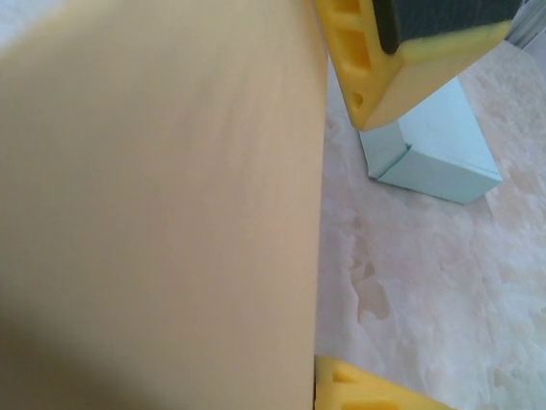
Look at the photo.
(1) In the wrist image, what vertical offset does the pale blue box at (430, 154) have from the end effector's pointing axis (centimeters)? Return JSON. Count up as positive.
Solution: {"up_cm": 0.4}
(2) How far should I advance the hand so its fingertips are level with the pale blue box (centimeters)? Return JSON.
Solution: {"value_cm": 21.0}
(3) Identify whether the pale blue box is left or right of the gripper in the image. Return JSON.
Solution: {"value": "right"}
